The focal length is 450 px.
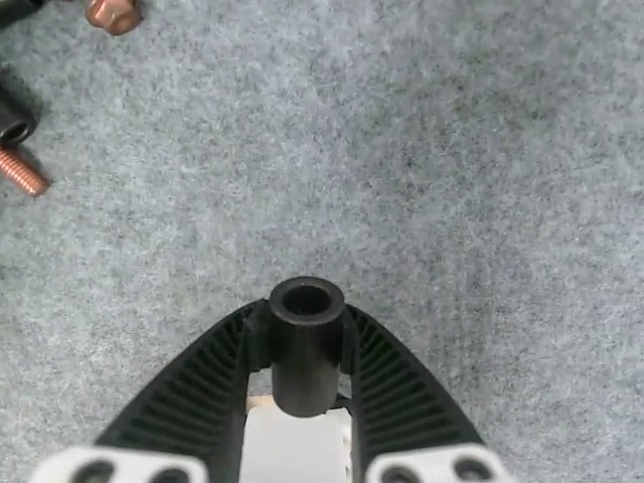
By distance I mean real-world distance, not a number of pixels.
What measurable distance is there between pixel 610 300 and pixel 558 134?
0.084 metres

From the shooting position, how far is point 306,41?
0.620 ft

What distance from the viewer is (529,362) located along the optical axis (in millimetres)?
224

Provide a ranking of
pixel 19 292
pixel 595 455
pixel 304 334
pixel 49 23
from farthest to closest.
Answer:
pixel 595 455
pixel 19 292
pixel 49 23
pixel 304 334

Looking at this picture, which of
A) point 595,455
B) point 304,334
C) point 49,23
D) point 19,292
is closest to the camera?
point 304,334

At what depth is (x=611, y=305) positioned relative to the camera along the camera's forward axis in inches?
8.59

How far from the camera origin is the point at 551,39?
192 mm

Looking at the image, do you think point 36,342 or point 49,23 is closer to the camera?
point 49,23

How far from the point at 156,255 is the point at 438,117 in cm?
14.0

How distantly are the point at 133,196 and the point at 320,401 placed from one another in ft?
0.420

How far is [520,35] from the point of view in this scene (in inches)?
7.51

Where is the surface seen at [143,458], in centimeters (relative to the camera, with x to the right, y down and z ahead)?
(-3.0, 3.5, 7.4)

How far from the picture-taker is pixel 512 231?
20.9cm

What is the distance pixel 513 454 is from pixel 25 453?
248mm

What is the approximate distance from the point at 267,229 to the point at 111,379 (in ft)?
0.350

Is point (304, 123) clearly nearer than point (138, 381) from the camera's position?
Yes

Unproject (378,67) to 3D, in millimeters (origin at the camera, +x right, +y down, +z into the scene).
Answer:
(20, -73, 192)

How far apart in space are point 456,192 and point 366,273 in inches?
2.15

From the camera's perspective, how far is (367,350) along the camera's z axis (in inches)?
4.38

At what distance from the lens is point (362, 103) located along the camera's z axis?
195mm

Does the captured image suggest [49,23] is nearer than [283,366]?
No

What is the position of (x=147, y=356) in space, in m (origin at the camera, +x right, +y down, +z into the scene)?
(-0.088, 0.055, 0.218)

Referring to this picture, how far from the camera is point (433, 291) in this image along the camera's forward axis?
21.4 centimetres
